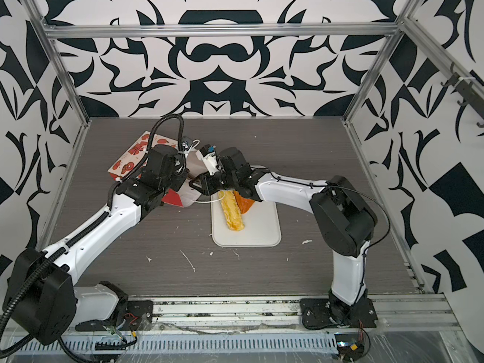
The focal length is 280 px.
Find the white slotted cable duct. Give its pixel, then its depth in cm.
(76, 344), 71.3 cm
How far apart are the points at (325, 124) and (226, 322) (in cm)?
88.9
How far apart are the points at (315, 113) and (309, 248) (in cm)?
63.5
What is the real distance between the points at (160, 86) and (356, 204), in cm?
85.9
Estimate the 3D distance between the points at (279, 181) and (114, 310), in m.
0.483
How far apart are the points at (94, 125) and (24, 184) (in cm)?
41.0
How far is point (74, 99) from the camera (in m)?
1.164
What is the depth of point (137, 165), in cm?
63.8
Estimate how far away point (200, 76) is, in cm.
111.6
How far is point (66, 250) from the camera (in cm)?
44.0
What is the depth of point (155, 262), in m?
0.847
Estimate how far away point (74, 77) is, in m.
1.115
